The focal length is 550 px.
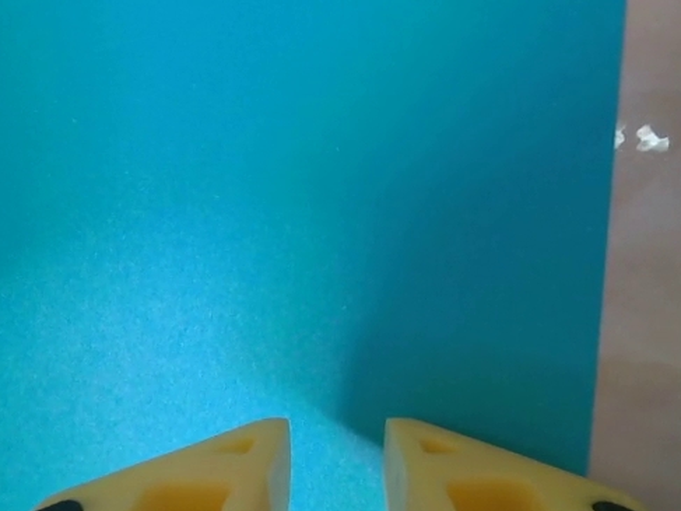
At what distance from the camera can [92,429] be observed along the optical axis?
120mm

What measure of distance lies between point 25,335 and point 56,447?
2.6 centimetres

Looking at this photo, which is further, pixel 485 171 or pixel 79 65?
pixel 79 65

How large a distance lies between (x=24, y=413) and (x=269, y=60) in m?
0.101

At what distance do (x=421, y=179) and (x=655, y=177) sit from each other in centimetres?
3.0

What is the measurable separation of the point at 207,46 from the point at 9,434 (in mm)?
103

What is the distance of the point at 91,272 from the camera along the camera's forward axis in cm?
11.5

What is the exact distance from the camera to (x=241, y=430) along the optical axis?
8.4 cm

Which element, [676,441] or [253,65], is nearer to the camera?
[676,441]

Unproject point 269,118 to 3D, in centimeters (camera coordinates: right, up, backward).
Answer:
(-1.2, 2.3, -9.1)

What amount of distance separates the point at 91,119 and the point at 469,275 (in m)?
0.081

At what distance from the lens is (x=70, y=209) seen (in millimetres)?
115

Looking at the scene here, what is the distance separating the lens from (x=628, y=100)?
2.49 inches

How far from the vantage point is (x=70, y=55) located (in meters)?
0.109

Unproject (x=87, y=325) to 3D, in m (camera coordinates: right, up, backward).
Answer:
(-0.054, -0.015, -0.117)

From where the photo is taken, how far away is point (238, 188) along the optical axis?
0.096 metres

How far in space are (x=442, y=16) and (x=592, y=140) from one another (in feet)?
0.083

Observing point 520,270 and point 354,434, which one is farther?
point 354,434

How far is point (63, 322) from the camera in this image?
120 mm

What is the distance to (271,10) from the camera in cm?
8.5

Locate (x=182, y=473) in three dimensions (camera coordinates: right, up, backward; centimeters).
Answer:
(-2.0, -2.8, -7.1)
